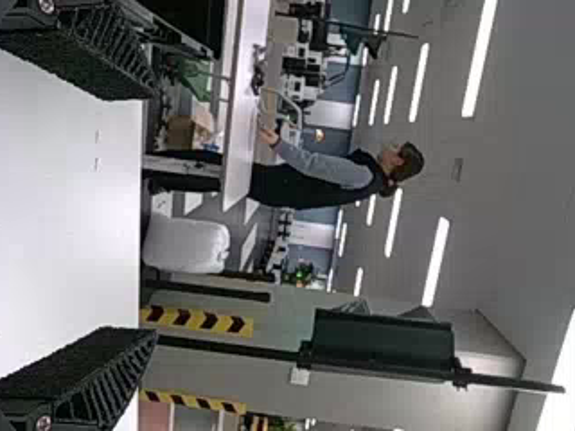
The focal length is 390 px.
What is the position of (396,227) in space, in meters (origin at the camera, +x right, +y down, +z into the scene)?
(1.863, 0.200, 6.593)

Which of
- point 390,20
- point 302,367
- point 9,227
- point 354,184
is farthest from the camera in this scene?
point 390,20

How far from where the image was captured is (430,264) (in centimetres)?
463.5

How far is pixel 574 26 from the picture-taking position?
8.502 ft

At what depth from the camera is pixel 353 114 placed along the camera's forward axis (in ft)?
35.927

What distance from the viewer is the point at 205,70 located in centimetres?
271.0

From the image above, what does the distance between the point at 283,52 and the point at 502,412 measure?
7215 mm

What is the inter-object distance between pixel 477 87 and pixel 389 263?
3.462 m

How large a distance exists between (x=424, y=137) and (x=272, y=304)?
3.929 m

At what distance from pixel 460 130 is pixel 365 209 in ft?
16.860

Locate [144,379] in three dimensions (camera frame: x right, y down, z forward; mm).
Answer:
(-1015, 1176, 2816)

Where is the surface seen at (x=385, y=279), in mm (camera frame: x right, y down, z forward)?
(1738, 1129, 6831)

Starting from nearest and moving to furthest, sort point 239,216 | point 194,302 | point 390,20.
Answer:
point 194,302
point 239,216
point 390,20

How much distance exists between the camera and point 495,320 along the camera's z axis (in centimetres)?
306.0

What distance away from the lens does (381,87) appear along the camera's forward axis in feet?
31.171

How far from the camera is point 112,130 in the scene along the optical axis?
561 mm

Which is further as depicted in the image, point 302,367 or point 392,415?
point 392,415

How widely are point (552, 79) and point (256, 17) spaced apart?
2.402 metres

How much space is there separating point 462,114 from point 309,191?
2884 mm

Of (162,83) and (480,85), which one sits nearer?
(162,83)

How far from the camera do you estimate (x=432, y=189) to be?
5.070m

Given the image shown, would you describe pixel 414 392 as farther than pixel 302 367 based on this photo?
Yes

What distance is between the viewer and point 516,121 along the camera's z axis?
10.395ft
